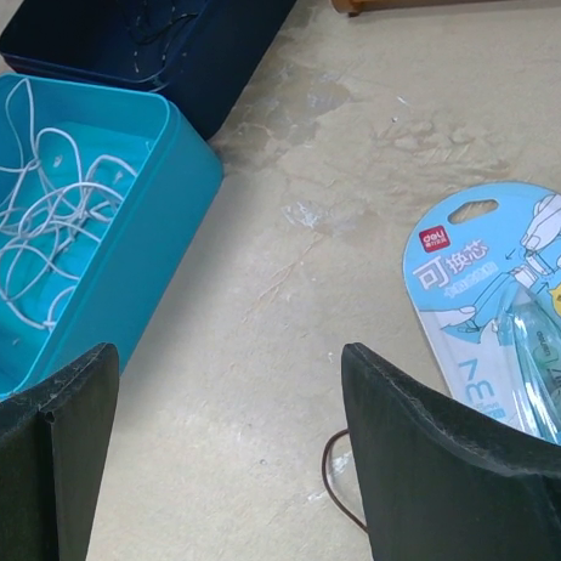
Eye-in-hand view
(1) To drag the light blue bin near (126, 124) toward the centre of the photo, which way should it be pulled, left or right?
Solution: right
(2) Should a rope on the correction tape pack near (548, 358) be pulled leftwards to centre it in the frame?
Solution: yes
